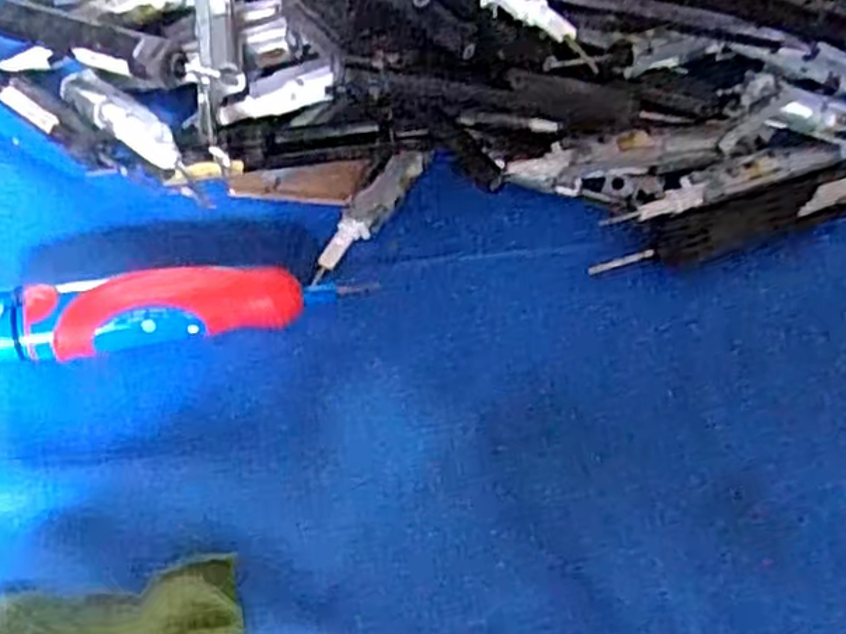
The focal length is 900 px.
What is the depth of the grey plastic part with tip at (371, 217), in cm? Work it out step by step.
Edges: (429, 154), (312, 279)
Actual size ≈ 7.8 cm
Size in the image = √((429 − 312)² + (279 − 154)²) = 171 px
Depth = focal length × actual size / size in the image = 900 × 7.8 / 171 = 41.1 cm
